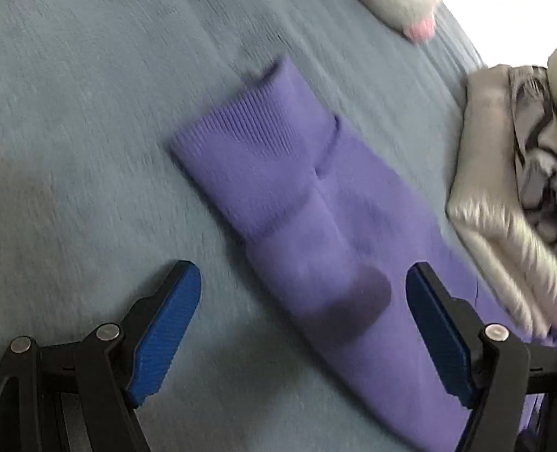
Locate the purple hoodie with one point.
(x=367, y=317)
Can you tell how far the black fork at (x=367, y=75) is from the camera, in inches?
Not in this picture.
